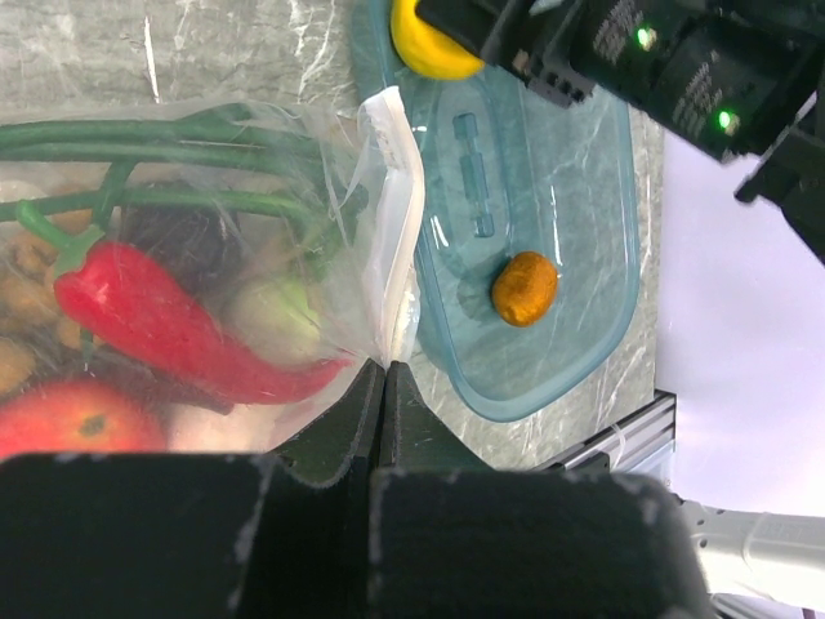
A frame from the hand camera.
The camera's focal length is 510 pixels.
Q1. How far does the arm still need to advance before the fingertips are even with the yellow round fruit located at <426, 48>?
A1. Roughly 26.8 cm.

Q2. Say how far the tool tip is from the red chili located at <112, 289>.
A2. My estimate: 18.6 cm.

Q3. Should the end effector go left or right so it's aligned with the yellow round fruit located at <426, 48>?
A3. Pretty sure it's right.

